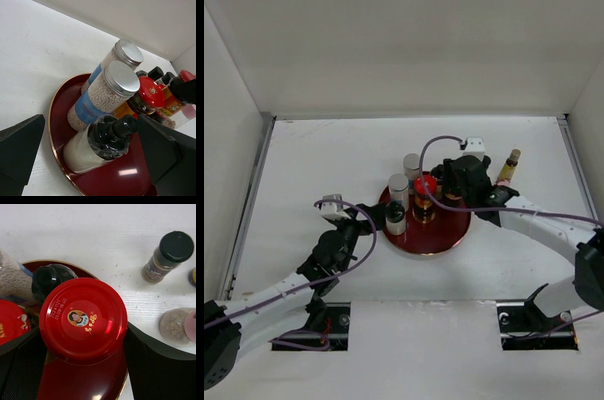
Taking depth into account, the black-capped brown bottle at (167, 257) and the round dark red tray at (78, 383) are 239 millimeters apart.
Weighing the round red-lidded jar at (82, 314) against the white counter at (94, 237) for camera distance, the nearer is the round red-lidded jar.
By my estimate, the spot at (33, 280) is 156 millimeters from the camera.
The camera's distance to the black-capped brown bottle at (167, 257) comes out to 201 millimeters.
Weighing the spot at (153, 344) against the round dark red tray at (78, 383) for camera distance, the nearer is the spot at (153, 344).
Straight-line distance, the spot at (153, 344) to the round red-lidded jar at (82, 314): 53 millimeters.
